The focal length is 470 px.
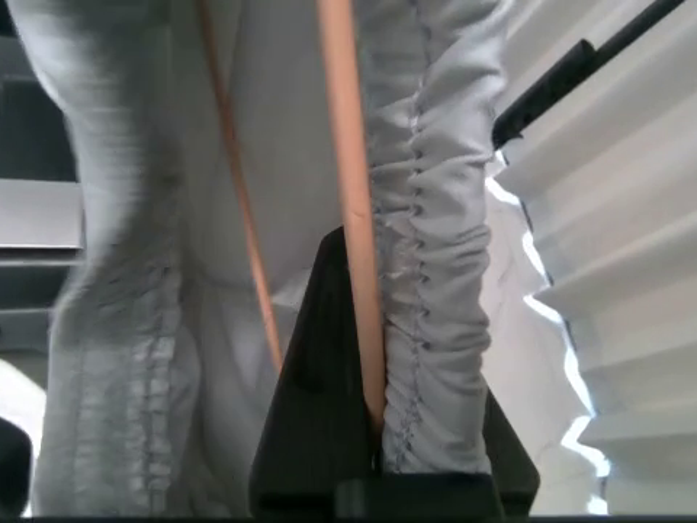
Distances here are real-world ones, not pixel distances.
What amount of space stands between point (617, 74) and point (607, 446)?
96.7 centimetres

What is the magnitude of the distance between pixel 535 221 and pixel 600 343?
422 millimetres

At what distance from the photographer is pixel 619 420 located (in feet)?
4.189

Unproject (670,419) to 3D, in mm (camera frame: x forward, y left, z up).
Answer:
(1150, -761, -374)

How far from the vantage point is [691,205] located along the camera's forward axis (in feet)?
3.764

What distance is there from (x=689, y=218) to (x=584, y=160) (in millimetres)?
327

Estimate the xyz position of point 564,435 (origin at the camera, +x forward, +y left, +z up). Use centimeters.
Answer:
(130.0, -58.0, -47.0)

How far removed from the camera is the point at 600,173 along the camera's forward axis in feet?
4.410

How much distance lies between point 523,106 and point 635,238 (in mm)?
796

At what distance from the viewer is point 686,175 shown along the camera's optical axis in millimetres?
1151

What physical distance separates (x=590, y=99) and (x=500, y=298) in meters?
0.598

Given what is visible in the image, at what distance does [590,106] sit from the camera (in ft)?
4.304

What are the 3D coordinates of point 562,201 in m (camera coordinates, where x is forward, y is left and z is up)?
(1.455, -0.642, 0.183)

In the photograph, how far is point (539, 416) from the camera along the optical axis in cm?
128.9

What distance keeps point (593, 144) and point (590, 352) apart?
1.924 feet

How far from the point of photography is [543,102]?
0.667m

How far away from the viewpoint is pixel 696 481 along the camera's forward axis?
1107mm

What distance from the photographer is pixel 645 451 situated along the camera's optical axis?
3.898ft
